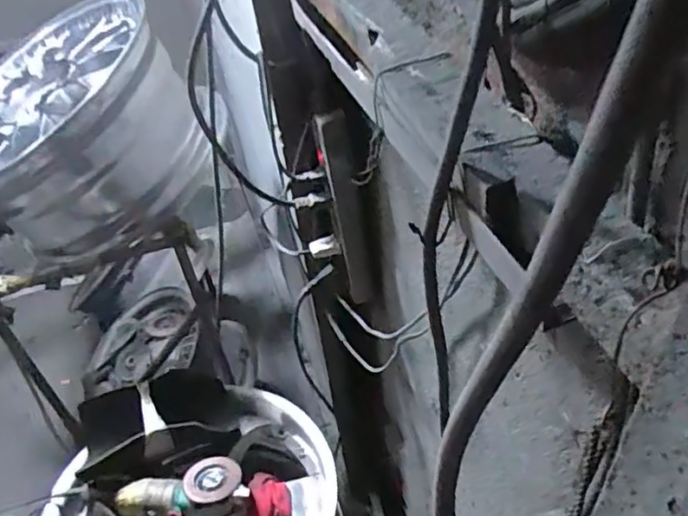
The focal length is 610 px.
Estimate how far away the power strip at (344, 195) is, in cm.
85.0
